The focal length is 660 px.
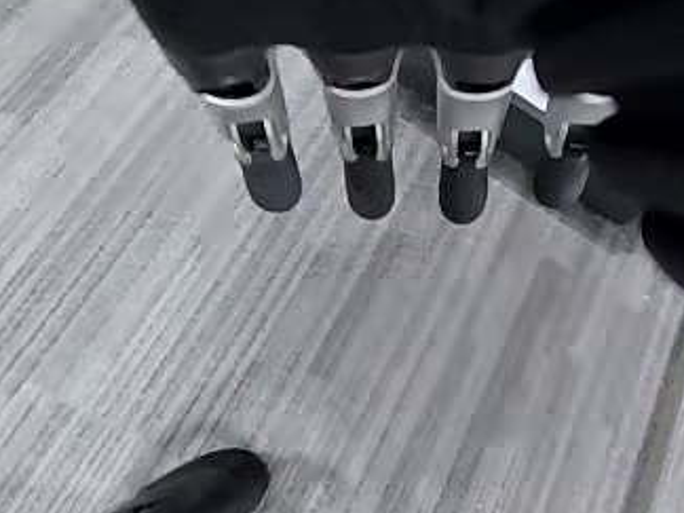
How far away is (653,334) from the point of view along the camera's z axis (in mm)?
704

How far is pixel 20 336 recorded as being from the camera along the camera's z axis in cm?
60.7

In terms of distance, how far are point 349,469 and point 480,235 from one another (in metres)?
0.28

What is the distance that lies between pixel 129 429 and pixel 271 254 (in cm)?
19.6

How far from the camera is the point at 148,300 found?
0.62 meters

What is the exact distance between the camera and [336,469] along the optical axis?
60.4 cm

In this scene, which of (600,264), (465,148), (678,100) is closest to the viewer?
(678,100)

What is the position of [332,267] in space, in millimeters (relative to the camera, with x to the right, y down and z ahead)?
(-9, 11, 658)

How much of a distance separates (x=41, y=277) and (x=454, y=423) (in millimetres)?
394

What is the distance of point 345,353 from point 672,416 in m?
0.37

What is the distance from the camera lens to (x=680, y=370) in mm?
698

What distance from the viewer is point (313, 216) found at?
670mm

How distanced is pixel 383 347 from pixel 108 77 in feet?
1.20

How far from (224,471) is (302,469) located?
6.9 centimetres

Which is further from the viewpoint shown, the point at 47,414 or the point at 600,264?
the point at 600,264

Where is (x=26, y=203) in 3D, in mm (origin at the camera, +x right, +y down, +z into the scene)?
(-273, -45, 636)

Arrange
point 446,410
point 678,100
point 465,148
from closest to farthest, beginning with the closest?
point 678,100, point 465,148, point 446,410

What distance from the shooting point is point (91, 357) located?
0.60 metres

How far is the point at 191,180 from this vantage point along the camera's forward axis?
66.1 centimetres

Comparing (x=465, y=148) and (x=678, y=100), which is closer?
(x=678, y=100)

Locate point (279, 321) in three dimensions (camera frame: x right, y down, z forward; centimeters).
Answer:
(-5.7, 6.2, 63.4)

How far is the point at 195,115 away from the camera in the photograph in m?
0.68

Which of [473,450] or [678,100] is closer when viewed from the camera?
[678,100]
